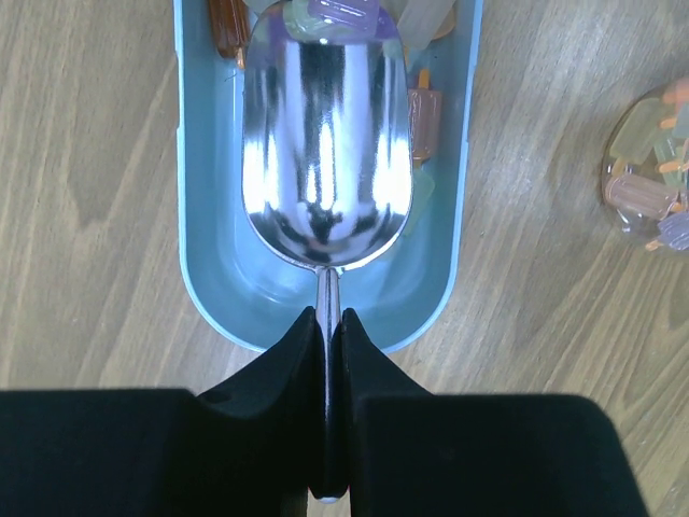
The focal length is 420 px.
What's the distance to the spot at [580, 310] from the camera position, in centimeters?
roughly 20.3 cm
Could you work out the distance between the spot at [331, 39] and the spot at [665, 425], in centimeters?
roughly 24.4 cm
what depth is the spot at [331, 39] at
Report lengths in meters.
roughly 0.123 m
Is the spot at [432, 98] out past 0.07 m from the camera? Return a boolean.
true
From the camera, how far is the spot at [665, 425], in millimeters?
roughly 215 mm
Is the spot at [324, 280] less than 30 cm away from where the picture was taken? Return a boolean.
true
